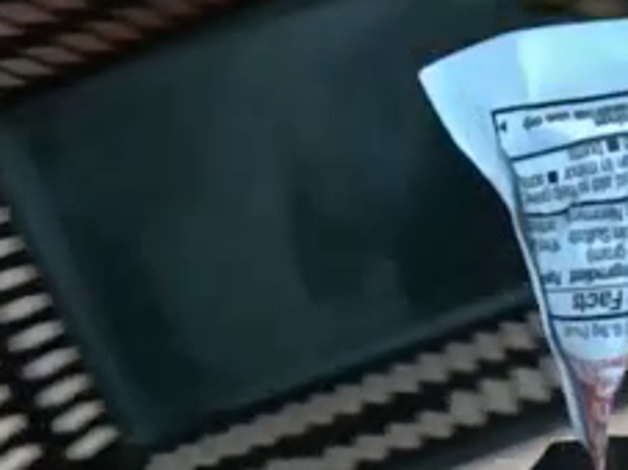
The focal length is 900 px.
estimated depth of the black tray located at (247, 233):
21.6 cm
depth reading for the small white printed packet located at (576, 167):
9.5 cm
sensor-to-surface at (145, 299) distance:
22.2 cm
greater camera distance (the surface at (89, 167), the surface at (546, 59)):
the surface at (89, 167)
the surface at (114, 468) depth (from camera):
21.2 cm
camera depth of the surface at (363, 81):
20.6 cm
